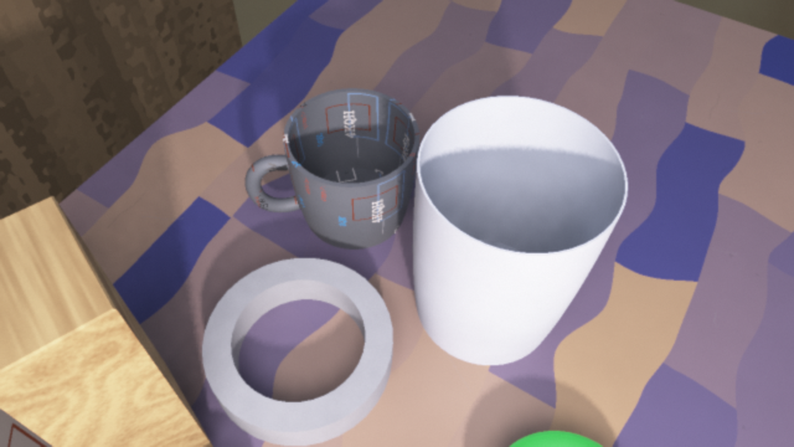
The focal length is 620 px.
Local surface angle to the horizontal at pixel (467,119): 90°
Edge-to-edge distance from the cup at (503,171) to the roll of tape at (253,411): 1.9 cm
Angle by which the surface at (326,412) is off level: 0°
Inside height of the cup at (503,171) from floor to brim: 12.3 cm
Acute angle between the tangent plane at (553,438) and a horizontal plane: 63°
